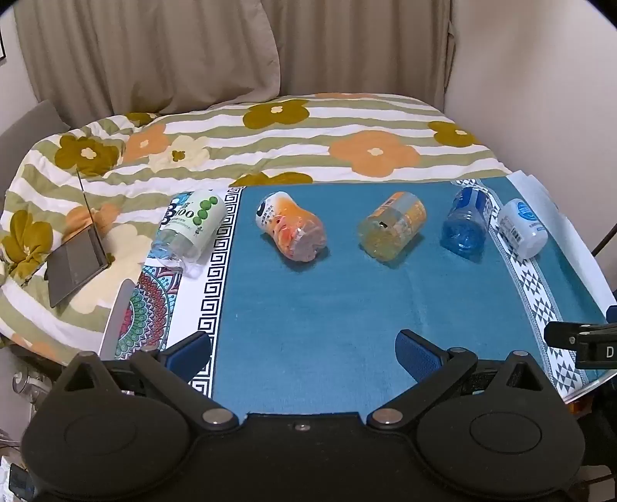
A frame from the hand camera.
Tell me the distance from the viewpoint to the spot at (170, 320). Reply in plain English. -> The depth is 12.6 inches.
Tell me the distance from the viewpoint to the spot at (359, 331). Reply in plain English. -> The depth is 12.0 inches.
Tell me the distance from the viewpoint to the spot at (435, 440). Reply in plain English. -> The depth is 1.8 inches.
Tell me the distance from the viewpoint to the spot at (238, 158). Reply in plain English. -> The depth is 35.1 inches.
